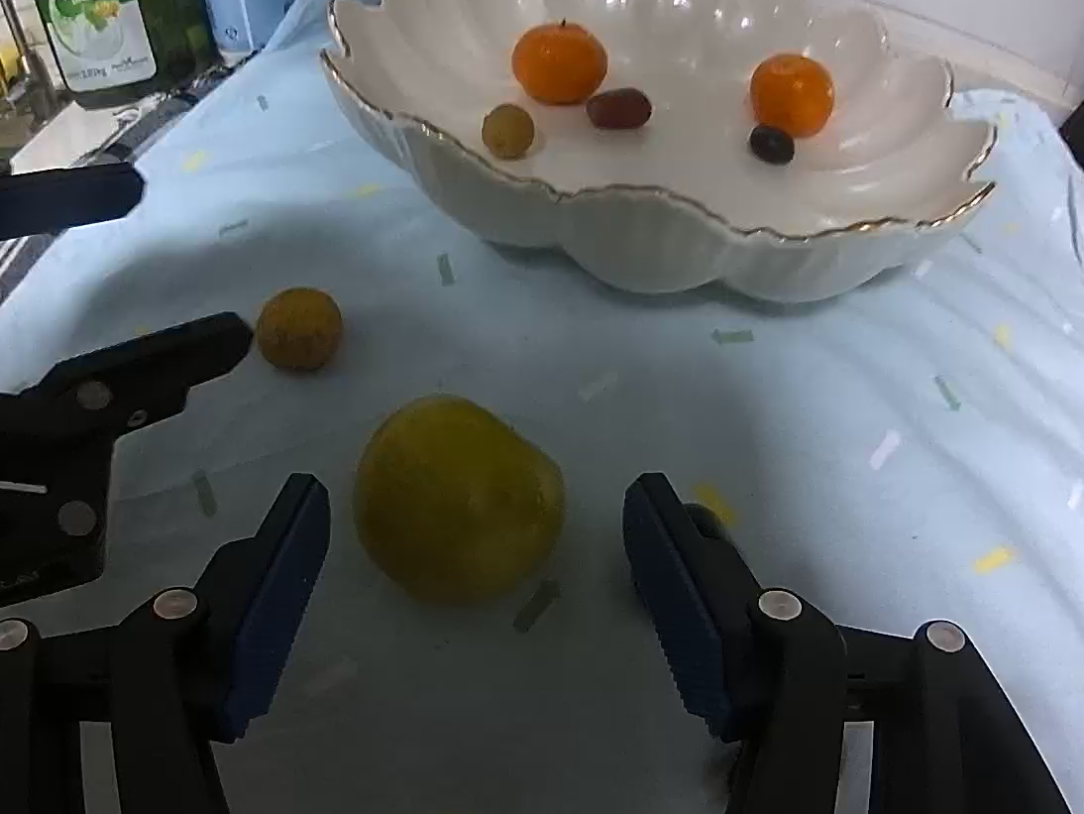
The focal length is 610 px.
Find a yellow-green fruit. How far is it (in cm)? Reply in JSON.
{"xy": [459, 502], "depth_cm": 11.6}
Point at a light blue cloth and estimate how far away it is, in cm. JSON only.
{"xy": [965, 439], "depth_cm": 15.7}
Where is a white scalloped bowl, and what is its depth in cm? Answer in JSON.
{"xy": [668, 206], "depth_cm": 13.0}
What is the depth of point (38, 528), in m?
0.078
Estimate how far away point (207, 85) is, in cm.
31.7
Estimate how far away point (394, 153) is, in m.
0.191
